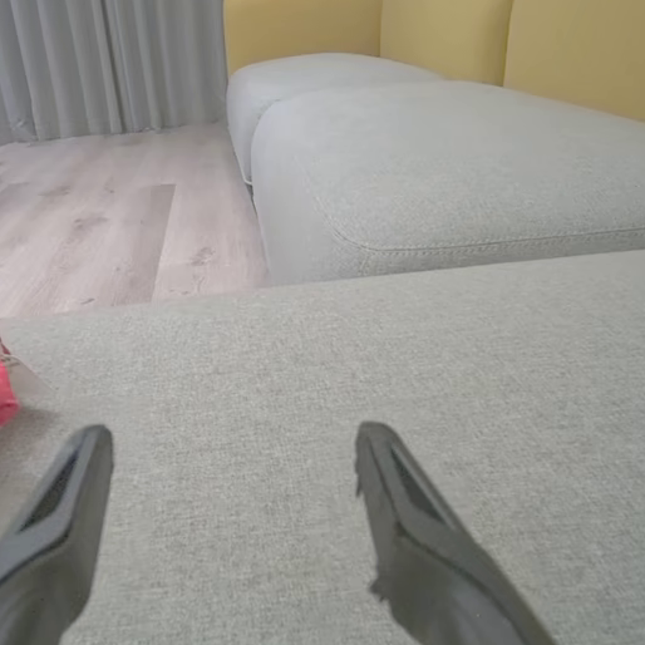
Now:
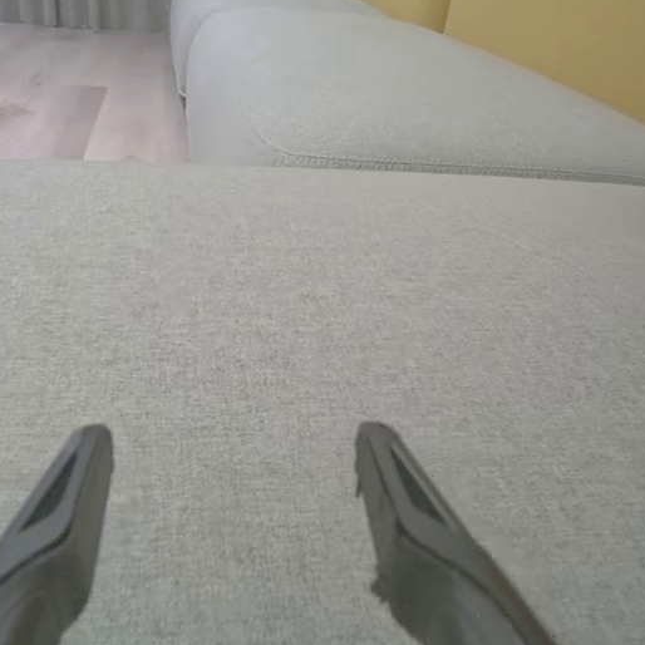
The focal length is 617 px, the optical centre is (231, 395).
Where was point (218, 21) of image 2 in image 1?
[277, 113]
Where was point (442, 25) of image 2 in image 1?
[501, 78]
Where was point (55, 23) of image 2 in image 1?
[121, 130]
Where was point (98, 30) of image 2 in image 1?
[160, 130]
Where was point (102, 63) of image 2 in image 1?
[167, 161]
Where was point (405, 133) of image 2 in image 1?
[495, 211]
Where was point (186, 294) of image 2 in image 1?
[315, 479]
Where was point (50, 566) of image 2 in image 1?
on the gripper
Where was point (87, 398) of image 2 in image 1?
[231, 640]
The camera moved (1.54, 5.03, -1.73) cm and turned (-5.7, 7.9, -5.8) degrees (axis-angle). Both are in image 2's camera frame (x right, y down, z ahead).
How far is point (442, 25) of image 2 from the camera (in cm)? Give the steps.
In image 1: (501, 78)
Lens distortion: too large to triangulate
Depth ≈ 149.6 cm
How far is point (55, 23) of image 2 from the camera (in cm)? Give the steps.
In image 1: (121, 130)
Lens distortion: too large to triangulate
Depth ≈ 316.8 cm
